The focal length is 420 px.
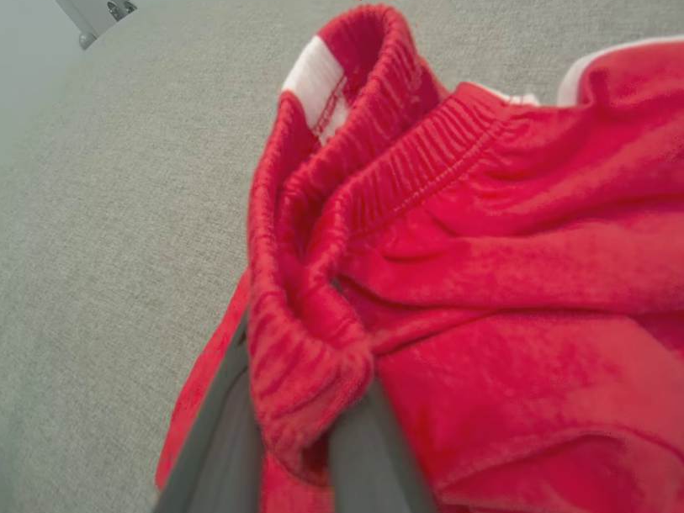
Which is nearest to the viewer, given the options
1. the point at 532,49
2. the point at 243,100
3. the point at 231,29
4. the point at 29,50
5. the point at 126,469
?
the point at 126,469

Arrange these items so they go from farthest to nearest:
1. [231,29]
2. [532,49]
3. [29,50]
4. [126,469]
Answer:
1. [29,50]
2. [231,29]
3. [532,49]
4. [126,469]

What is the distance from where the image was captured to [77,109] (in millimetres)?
335

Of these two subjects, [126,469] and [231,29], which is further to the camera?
[231,29]

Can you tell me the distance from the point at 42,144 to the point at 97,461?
294 mm

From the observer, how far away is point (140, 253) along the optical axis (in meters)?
0.217

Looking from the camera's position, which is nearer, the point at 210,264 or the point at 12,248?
the point at 210,264

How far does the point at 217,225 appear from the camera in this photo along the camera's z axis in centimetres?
20.7

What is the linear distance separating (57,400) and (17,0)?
764mm

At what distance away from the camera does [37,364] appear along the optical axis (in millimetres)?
207

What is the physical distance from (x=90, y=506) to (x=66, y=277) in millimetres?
130

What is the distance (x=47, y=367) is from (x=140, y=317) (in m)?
0.066

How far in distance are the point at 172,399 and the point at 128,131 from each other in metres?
0.210

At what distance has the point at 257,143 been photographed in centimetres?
22.7

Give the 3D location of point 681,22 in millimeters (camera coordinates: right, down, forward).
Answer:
(142, -98, 186)

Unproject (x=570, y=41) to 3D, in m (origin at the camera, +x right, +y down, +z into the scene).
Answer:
(0.102, -0.097, 0.198)

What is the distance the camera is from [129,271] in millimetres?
213

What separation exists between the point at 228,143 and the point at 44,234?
15.0cm

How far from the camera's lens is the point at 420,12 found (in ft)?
0.813

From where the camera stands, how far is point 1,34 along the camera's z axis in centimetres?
59.1

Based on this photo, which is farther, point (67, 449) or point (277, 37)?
point (277, 37)

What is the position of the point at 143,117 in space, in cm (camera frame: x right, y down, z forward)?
(-14.7, -10.4, 28.8)

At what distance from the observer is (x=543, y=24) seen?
0.691ft
